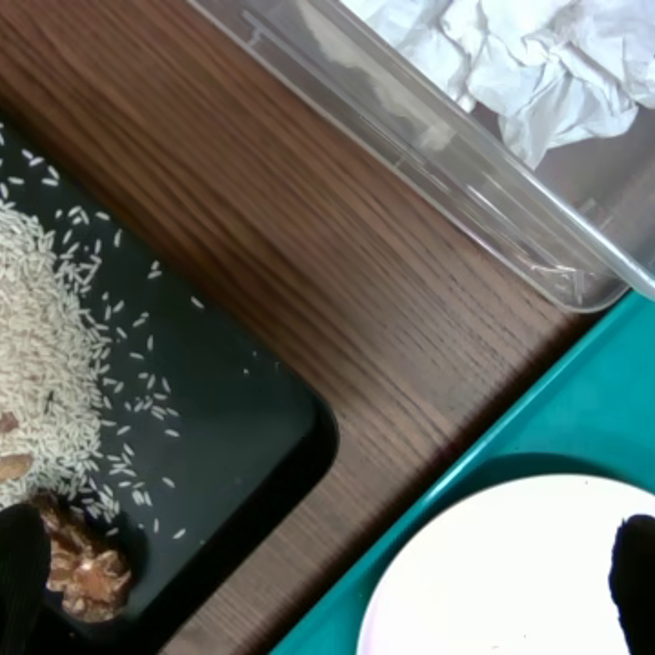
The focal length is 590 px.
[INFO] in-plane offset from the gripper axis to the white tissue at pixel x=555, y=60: Right by 8.7 cm, up by 6.5 cm.
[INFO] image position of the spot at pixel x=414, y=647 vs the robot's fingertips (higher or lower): Lower.
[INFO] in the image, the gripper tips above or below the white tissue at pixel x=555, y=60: Below.
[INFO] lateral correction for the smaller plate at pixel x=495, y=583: Right.
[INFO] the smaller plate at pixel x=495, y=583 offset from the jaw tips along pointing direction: 13.4 cm.
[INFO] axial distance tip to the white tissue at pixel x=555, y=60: 18.1 cm.
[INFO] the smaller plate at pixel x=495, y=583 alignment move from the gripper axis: Right by 8.0 cm, down by 16.7 cm.
